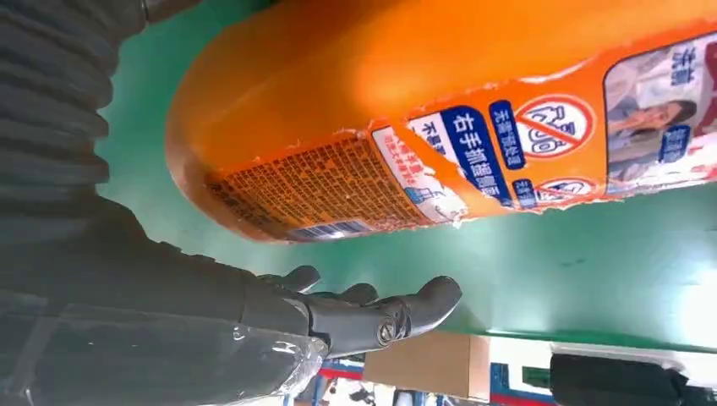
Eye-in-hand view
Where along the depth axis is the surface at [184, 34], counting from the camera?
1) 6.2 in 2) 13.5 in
1)
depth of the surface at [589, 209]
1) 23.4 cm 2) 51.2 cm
1)
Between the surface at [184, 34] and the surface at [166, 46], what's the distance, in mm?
14 mm
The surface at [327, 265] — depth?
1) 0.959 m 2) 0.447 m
2)
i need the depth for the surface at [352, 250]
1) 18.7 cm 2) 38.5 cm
2)
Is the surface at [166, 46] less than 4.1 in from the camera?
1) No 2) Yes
1)
